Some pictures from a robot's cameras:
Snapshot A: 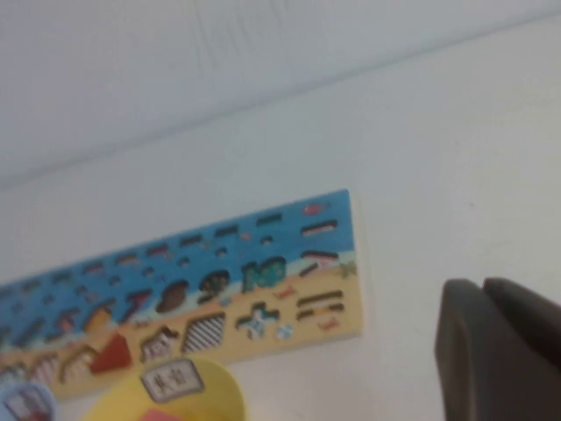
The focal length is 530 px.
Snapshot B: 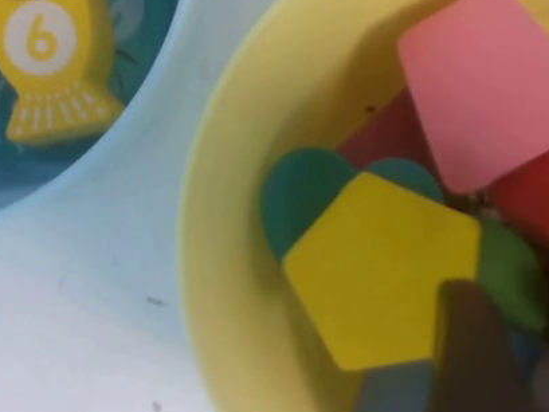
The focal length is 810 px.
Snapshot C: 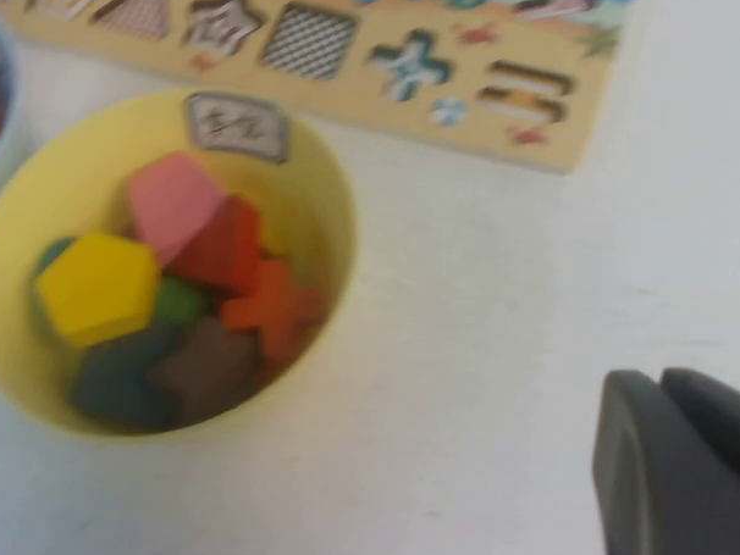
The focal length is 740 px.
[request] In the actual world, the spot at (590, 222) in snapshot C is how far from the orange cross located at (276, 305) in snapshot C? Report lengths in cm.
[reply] 12.6
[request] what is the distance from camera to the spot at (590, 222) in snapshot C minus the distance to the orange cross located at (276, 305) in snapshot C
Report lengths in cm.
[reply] 4.1
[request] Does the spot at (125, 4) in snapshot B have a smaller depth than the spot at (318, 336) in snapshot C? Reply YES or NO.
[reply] YES
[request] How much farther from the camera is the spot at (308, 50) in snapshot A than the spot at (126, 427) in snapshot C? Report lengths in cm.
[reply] 47.9
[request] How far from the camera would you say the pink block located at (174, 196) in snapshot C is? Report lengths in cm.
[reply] 26.0
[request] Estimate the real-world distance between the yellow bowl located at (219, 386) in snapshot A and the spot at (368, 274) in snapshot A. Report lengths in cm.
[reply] 14.5
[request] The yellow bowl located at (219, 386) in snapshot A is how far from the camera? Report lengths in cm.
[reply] 32.0
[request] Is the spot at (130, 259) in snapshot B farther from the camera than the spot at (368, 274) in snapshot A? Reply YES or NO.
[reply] NO
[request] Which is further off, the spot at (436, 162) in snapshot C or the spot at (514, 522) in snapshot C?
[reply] spot at (436, 162) in snapshot C
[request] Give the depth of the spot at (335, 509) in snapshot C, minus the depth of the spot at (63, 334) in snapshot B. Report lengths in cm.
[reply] 4.3
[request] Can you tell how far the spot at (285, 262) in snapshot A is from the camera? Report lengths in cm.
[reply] 44.6
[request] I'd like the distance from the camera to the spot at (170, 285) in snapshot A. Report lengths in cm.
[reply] 47.7
